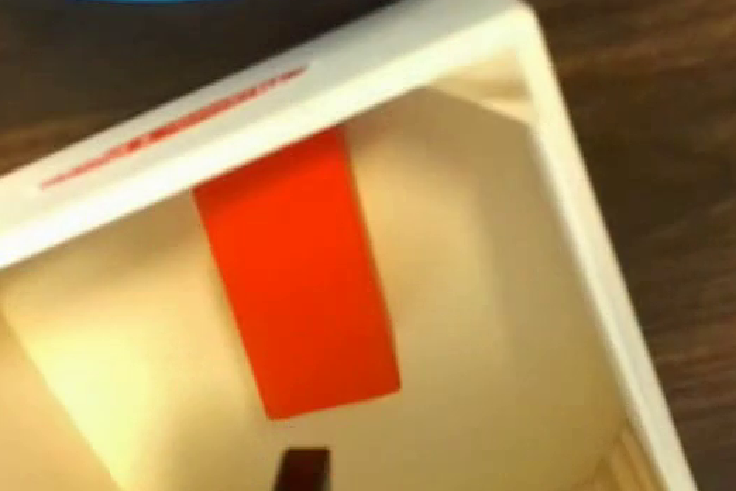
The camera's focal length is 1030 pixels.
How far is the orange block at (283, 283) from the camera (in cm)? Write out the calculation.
Actual span ≈ 3.2 cm
Edge pixels: (228, 300), (373, 258)
Span in pixels = √((373 - 228)² + (300 - 258)²) = 151 px
Depth = focal length · actual span / span in pixels = 1030 · 3.2 / 151 = 21.8 cm
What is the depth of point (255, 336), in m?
0.22
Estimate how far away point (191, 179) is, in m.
0.16
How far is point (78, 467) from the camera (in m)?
0.24
